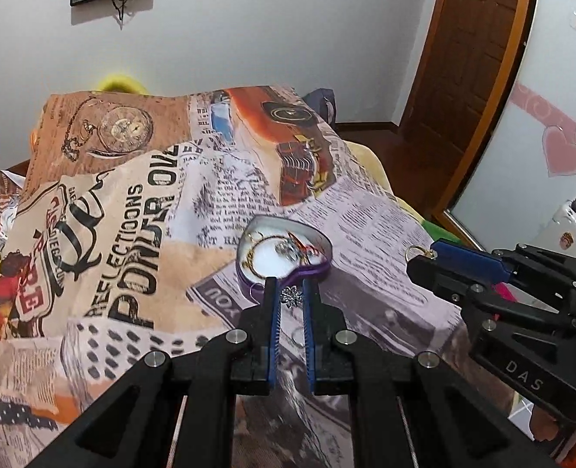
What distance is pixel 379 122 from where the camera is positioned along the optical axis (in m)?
1.98

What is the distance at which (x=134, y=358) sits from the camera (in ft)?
0.55

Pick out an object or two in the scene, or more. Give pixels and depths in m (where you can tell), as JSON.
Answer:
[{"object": "purple heart-shaped tin", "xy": [324, 270], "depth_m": 0.264}, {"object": "pale loose ring", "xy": [298, 337]}, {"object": "small silver flower-shaped charm", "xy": [292, 296], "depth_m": 0.257}, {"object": "gold ring", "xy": [416, 250]}]

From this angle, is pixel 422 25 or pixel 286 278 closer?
pixel 286 278

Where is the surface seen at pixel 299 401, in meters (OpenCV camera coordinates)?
(0.008, 0.132, 0.179)

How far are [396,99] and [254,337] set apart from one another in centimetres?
230.5

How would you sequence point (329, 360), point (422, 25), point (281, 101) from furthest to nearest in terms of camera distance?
1. point (422, 25)
2. point (281, 101)
3. point (329, 360)

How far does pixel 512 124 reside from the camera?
74.1 cm

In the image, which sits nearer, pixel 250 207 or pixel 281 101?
pixel 250 207

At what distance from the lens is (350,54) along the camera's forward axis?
1.40 m

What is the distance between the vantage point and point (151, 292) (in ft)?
0.70

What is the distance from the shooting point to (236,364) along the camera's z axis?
7.3 cm

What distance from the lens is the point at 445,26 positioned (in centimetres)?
119.8

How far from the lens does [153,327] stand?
19.3cm

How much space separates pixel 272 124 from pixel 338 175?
27.5 cm

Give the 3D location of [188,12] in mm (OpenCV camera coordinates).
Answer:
(-477, -1020, 853)

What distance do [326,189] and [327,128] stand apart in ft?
0.92

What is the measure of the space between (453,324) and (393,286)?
0.270 feet
